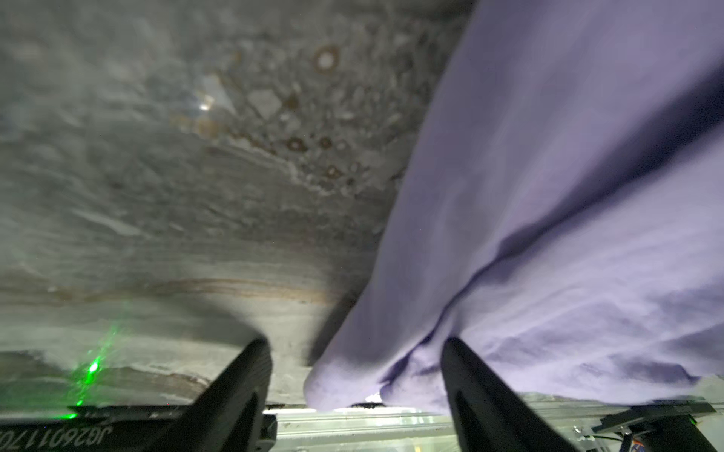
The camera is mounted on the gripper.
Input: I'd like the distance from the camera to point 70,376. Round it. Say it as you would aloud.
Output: Four inches.
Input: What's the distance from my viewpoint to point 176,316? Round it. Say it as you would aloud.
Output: Three inches.
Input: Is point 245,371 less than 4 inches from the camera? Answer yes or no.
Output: Yes.
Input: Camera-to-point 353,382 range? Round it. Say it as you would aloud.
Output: Four inches.
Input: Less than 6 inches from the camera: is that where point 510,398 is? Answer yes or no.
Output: Yes.
